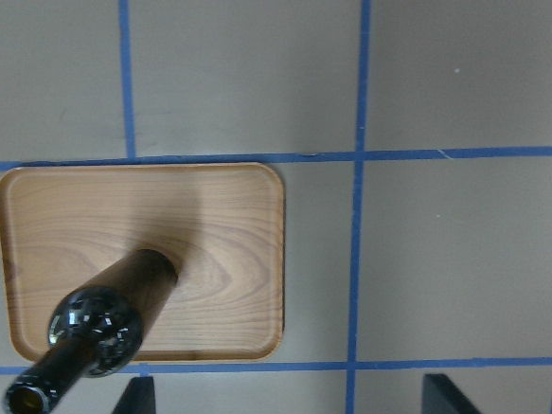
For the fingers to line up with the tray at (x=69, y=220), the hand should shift 21.5 cm to the left.
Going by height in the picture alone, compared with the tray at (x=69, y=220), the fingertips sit lower.
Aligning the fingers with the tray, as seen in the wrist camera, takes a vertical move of 3.0 cm up.
